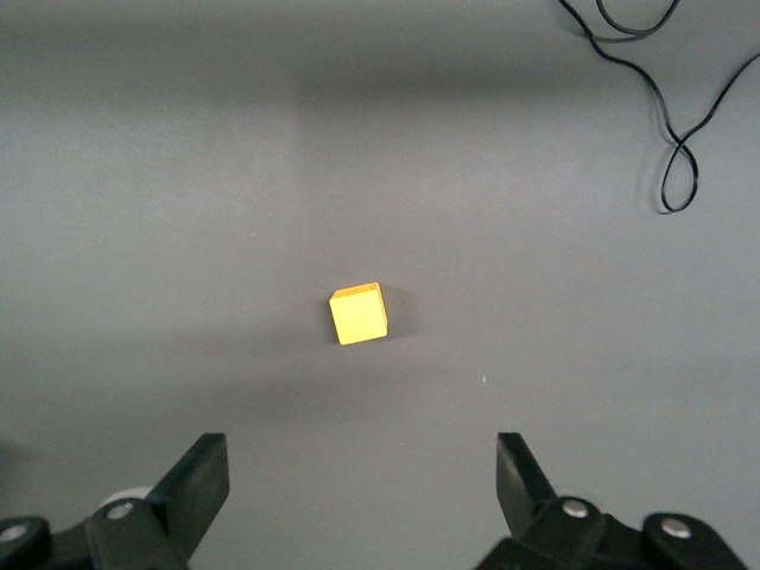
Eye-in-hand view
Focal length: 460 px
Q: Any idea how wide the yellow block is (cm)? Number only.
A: 5.3
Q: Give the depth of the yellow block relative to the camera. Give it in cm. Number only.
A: 47.5
